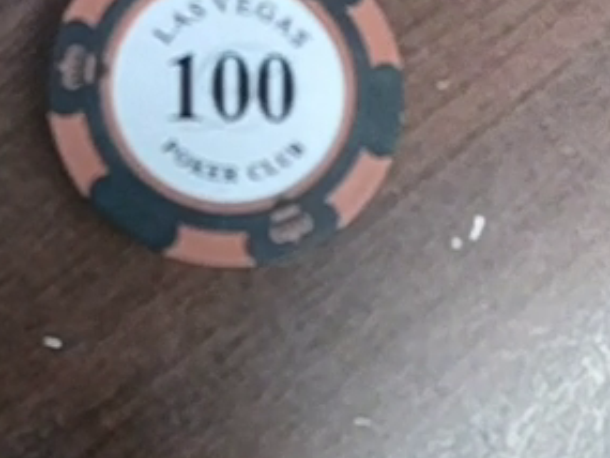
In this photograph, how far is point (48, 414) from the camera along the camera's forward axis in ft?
0.266

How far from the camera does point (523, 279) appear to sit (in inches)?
3.70

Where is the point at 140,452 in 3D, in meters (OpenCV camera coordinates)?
(-0.020, 0.027, 0.083)

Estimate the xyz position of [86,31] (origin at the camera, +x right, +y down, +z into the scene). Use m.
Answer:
(-0.023, -0.022, 0.075)

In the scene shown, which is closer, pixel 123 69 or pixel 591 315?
pixel 123 69

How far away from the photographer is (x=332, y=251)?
8.8 cm

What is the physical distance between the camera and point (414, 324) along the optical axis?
9.1cm

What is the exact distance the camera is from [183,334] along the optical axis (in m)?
0.084

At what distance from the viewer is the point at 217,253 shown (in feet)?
0.257

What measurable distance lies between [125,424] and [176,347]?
1.1cm

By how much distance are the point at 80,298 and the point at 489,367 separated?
0.053 metres

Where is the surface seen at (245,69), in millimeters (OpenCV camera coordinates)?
(-6, -18, 79)

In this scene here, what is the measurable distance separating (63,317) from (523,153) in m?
0.062

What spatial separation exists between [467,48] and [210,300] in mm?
46

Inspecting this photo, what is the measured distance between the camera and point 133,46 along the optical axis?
0.250 feet

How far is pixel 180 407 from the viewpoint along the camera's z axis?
85 mm

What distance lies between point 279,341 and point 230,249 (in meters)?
0.015

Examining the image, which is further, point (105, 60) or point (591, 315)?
point (591, 315)

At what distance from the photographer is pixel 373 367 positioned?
0.294ft
